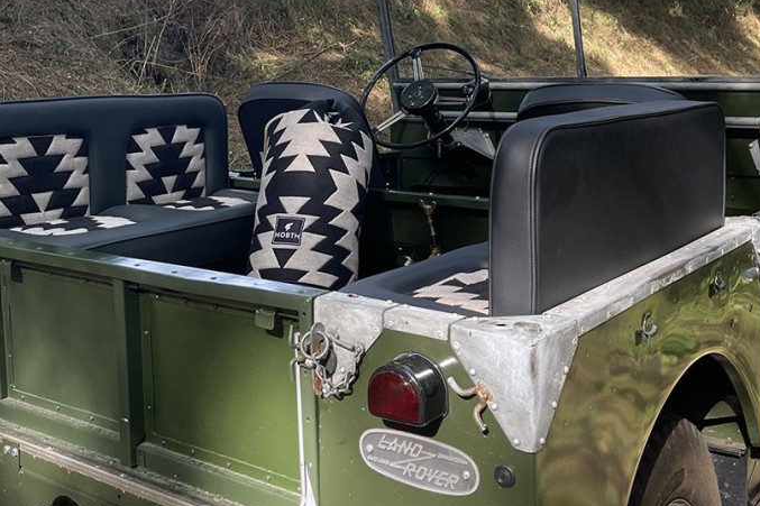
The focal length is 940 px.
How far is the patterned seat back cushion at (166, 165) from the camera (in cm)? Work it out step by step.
Edge pixels: (125, 165), (206, 165)
Actual span ≈ 28.3 cm
Span in the image = 206 - 125 = 81 px
Distance from the camera = focal length · actual span / span in the image = 940 · 28.3 / 81 = 328.4 cm
